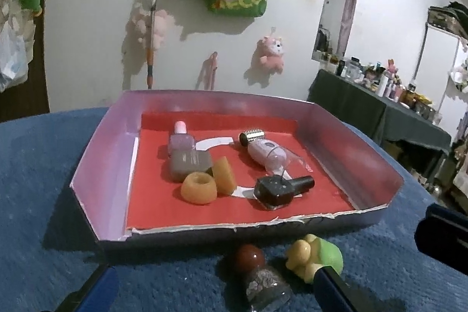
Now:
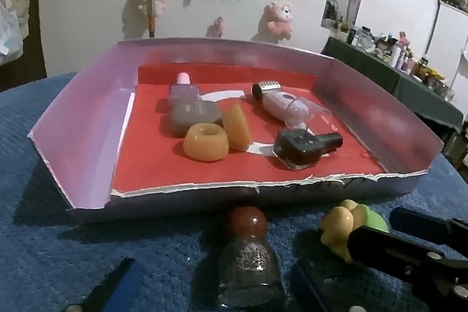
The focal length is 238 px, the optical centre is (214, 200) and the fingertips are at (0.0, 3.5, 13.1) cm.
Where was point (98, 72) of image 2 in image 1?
[110, 123]
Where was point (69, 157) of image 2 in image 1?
[94, 199]
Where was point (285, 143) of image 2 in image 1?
[263, 188]
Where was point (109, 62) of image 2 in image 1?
[118, 111]
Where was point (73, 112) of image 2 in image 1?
[96, 162]
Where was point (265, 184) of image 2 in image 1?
[240, 225]
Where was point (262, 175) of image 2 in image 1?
[241, 217]
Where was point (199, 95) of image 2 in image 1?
[194, 144]
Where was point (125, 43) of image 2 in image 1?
[131, 92]
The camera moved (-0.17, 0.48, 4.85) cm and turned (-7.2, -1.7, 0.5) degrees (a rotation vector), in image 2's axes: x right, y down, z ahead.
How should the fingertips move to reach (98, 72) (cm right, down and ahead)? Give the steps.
In image 1: (110, 123)
Lens distortion: too large to triangulate
Estimated depth ≈ 17.6 cm
Right of the camera ≈ -10.6 cm
Down from the camera ≈ -11.7 cm
Offset = (right, down, depth) − fingertips = (-10.6, -11.7, 17.6) − (0.0, 3.5, 13.1) = (-10.6, -15.2, 4.5) cm
Between the fingers? no
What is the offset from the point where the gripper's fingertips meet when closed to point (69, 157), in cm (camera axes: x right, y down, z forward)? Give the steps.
In image 1: (94, 199)
Lens distortion: too large to triangulate
Estimated depth ≈ 12.1 cm
Right of the camera ≈ -8.6 cm
Down from the camera ≈ -2.6 cm
Offset = (right, down, depth) − fingertips = (-8.6, -2.6, 12.1) − (0.0, 3.5, 13.1) = (-8.6, -6.1, -1.0) cm
Between the fingers? no
